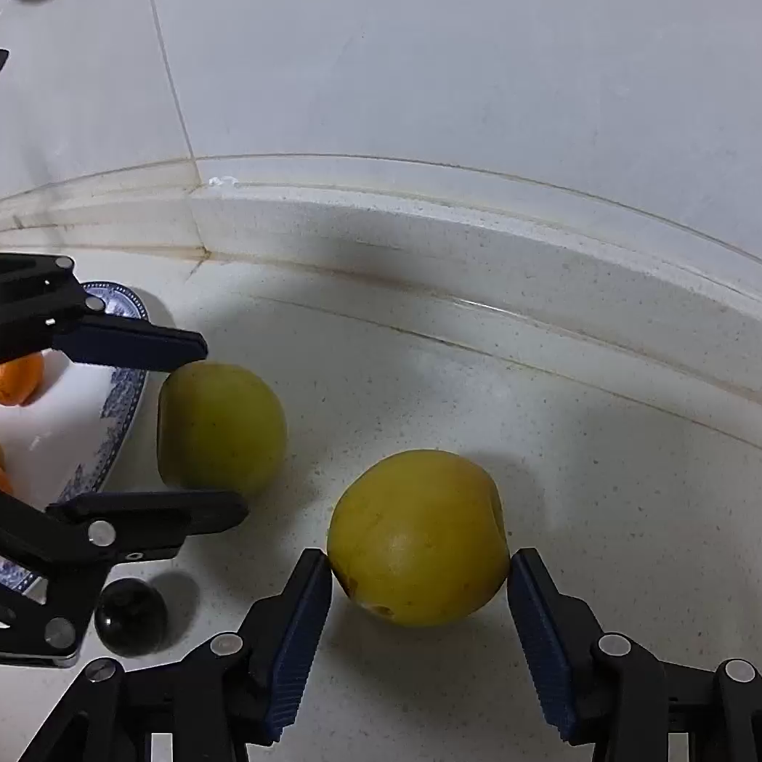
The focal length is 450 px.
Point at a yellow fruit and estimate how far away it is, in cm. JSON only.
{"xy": [418, 550], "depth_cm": 10.0}
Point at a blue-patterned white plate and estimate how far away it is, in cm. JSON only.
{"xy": [63, 439], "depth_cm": 16.3}
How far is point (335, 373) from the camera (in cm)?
18.4
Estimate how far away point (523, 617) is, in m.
0.101
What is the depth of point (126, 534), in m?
0.094
